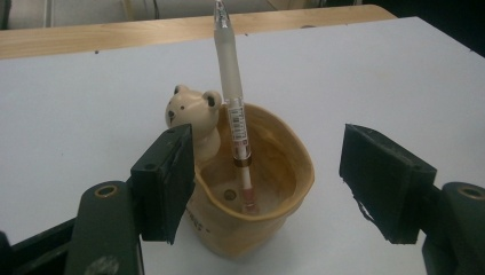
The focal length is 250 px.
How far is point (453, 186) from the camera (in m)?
0.068
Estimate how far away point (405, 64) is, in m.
0.383
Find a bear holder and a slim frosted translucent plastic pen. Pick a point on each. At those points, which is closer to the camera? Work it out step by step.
Bear holder: at (232, 232), depth ≈ 13.0 cm
Slim frosted translucent plastic pen: at (241, 146), depth ≈ 15.3 cm
Depths: 13.0 < 15.3
Answer: bear holder
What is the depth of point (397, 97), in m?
0.324
